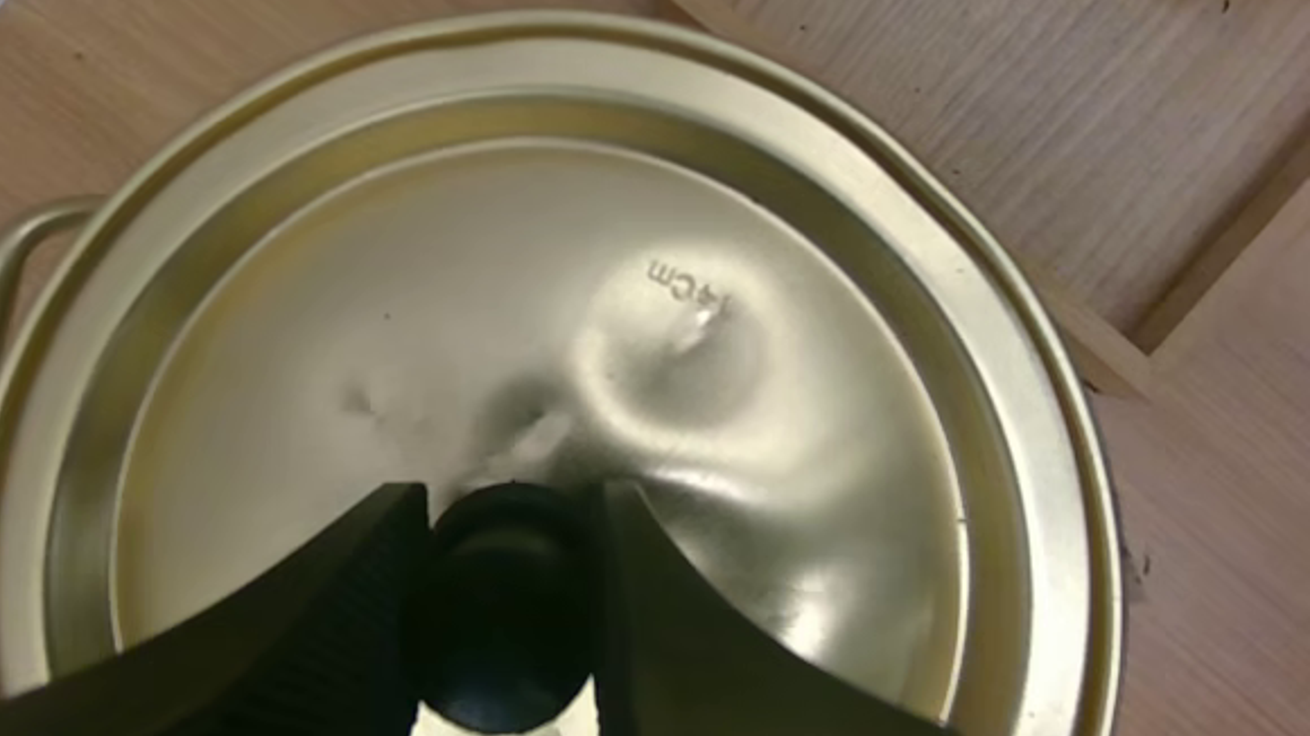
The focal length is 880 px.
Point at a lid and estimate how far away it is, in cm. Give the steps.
Pixel: (545, 247)
Edges: (26, 324), (1101, 460)
Size in the image = sqrt((1101 - 26)^2 + (460 - 324)^2) = 1084 px
True size: about 16.0 cm
Distance from the camera = focal length * true size / size in the image = 880 * 16.0 / 1084 = 13.0 cm
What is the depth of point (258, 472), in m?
0.143
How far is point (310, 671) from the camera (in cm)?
8.2
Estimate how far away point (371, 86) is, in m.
0.132
